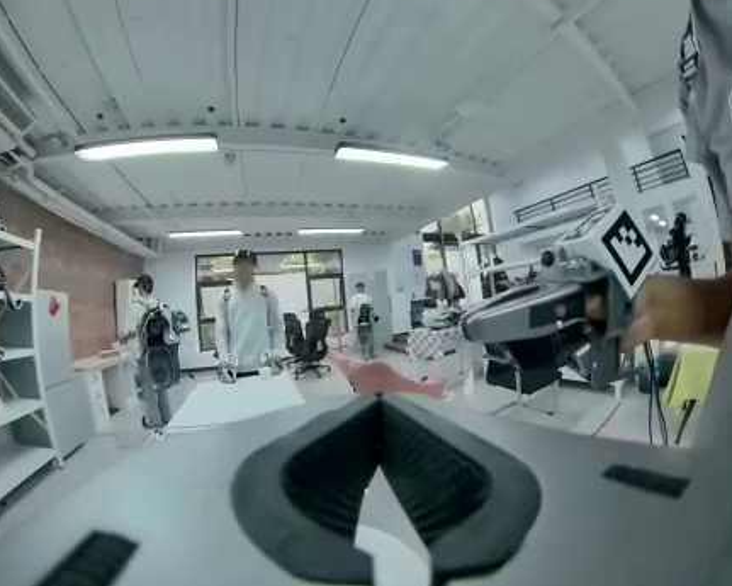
Query: what is distance of the surface at x=459, y=388 to the camera
Result: 279 cm
Query: Which one is more in the foreground, the surface at x=486, y=97 or the surface at x=513, y=163?
Result: the surface at x=486, y=97
Query: What's nearer the camera in this picture, the surface at x=165, y=106 or the surface at x=225, y=128?
Result: the surface at x=165, y=106
Query: Which is nearer to the camera, would you say: the surface at x=435, y=48 or the surface at x=500, y=330?
Result: the surface at x=500, y=330
Query: Judging from the image, how far is the surface at x=225, y=128 from the surface at x=486, y=97?
Result: 229 cm
